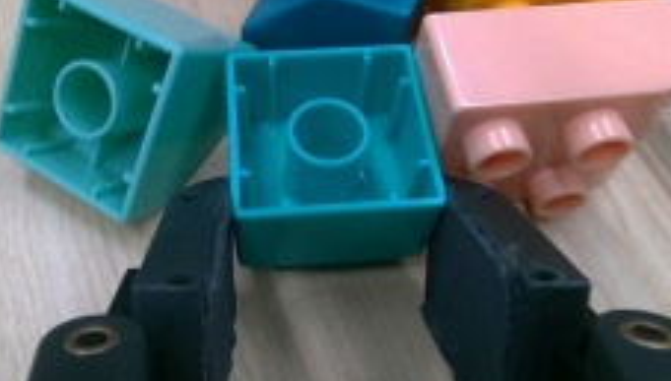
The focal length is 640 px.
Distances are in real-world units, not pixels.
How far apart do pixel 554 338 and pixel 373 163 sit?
0.037 metres

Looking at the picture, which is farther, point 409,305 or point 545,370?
point 409,305

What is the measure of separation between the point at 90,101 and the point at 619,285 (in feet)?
0.317

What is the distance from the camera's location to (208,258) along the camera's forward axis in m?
0.071

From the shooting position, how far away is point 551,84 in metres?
0.087

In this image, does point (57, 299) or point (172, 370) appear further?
point (57, 299)

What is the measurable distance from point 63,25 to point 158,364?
5.9 cm

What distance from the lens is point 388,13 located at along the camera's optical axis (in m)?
0.109

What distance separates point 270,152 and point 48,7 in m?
0.041

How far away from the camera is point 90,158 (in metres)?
0.113

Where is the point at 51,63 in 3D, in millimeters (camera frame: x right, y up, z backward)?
(-46, 21, -101)

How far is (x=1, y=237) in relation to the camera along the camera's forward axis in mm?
112

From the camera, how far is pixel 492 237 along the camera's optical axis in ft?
0.251

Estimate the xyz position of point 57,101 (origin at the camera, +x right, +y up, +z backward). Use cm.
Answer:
(-4.6, 1.5, -10.2)

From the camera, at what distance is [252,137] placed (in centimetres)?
9.5

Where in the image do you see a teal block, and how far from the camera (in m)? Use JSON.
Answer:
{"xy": [335, 146], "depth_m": 0.094}

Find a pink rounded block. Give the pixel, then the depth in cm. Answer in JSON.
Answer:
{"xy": [569, 63], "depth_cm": 9.2}

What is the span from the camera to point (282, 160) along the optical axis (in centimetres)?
9.5
